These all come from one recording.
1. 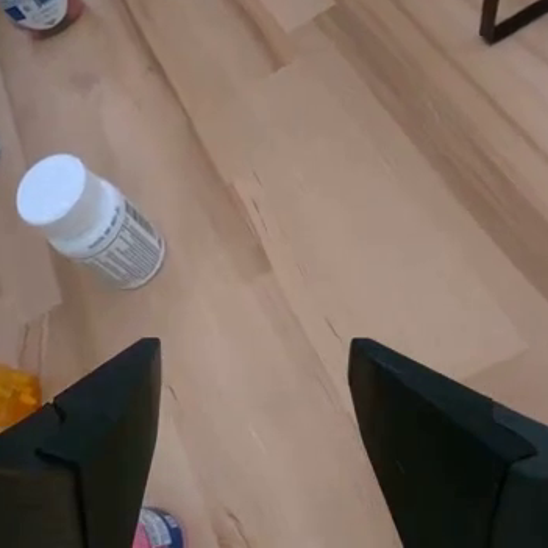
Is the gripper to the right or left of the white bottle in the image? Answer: right
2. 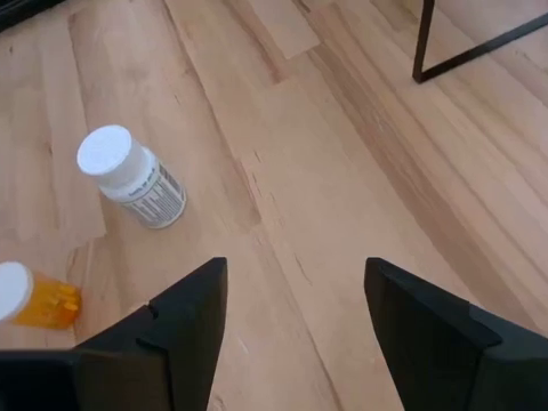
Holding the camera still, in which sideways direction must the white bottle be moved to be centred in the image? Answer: right
